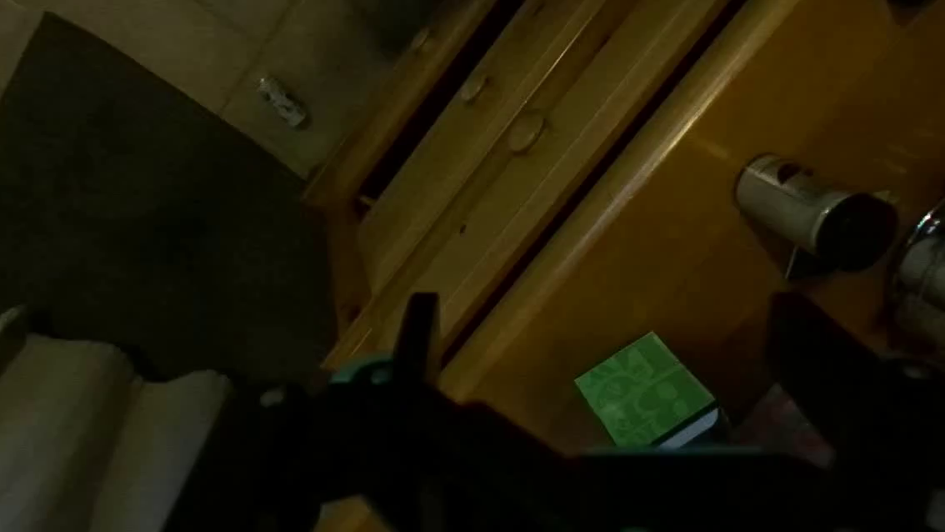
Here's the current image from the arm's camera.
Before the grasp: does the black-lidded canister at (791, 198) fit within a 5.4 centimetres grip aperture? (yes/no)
Yes.

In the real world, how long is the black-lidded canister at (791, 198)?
~10 centimetres.

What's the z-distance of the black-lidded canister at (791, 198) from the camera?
~37 centimetres.

